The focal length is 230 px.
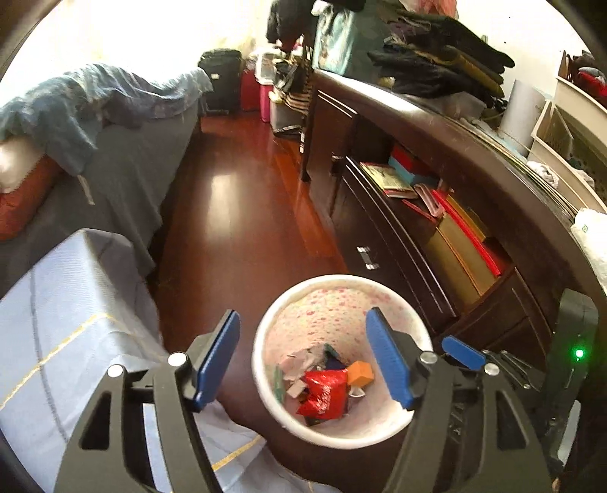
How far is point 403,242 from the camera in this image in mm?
508

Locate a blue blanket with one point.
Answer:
(95, 110)

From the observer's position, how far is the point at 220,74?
168.4 cm

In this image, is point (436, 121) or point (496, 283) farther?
point (436, 121)

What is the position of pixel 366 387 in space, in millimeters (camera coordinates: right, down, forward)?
(117, 255, 375)

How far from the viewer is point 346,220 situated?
0.80 meters

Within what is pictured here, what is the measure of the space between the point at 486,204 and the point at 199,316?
781 mm

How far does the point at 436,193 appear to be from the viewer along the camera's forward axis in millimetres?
458

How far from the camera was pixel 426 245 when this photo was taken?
48.7cm

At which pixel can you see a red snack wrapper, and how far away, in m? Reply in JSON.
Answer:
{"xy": [324, 391], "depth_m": 0.351}

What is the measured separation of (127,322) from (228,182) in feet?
3.64

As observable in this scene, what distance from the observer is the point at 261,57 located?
1448mm

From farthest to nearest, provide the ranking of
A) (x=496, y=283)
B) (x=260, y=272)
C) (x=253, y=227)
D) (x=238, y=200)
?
(x=238, y=200) → (x=253, y=227) → (x=260, y=272) → (x=496, y=283)

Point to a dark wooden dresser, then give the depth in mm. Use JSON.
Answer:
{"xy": [436, 228], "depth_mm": 540}

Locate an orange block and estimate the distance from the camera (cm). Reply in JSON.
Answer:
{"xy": [360, 372], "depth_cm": 36.2}

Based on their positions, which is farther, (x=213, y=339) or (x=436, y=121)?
(x=436, y=121)

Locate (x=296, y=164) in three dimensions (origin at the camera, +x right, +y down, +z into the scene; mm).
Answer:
(-48, -561, 1412)

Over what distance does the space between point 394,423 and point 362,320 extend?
186 mm

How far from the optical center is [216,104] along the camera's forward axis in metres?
1.89

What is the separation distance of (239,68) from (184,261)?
2.11 m

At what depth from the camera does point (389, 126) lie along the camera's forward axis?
0.48 m
